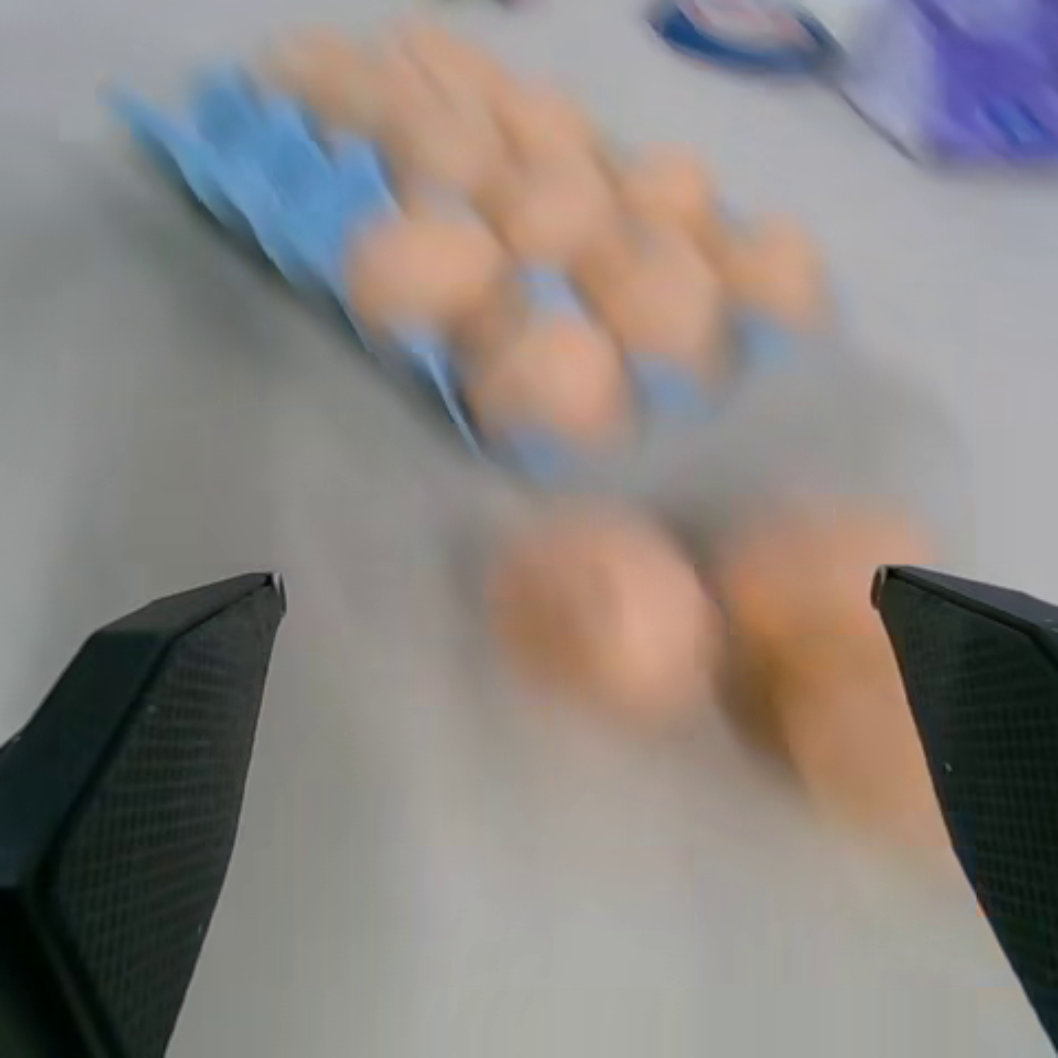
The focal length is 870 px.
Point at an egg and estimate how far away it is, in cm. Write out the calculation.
Location: (424, 276)
Edges: (346, 273), (503, 267)
Apparent span = sqrt((503 - 346)**2 + (273 - 267)**2) = 157 px
True span ~ 4.5 cm
Distance = focal length * true span / apparent span = 870 * 4.5 / 157 = 24.9 cm
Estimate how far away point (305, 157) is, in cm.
29.5
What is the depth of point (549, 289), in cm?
25.1
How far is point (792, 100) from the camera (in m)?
0.492
